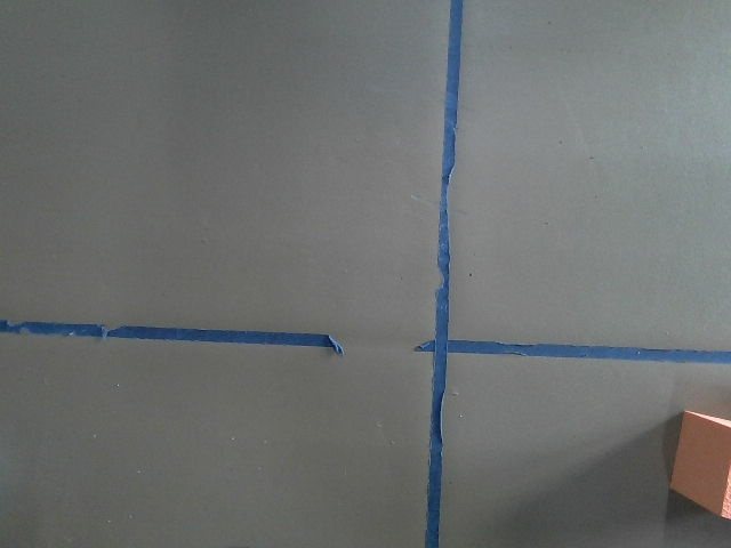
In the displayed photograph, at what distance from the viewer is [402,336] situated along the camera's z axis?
1.367 feet

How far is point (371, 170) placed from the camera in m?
0.424

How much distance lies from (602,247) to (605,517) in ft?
0.687

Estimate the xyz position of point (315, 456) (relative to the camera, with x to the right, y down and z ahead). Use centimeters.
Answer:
(-4.0, 14.4, 41.3)

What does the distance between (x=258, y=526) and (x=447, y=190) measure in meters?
0.303

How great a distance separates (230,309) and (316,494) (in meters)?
0.160

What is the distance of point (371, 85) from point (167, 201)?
19.0cm

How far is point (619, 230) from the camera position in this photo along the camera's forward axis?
0.418 metres

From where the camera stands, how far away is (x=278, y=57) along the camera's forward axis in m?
0.431

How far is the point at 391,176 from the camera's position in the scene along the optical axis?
1.390 ft

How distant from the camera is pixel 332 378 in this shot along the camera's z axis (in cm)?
41.6

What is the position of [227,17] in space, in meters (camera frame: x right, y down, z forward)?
(-0.114, -0.209, 0.433)

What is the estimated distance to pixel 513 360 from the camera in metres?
0.414

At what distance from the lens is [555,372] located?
1.355 ft

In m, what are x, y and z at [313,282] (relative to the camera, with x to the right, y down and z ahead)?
(-0.043, 0.008, 0.420)

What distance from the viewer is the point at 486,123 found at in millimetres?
425

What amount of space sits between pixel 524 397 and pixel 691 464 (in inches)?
4.93

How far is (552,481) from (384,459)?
5.14 inches
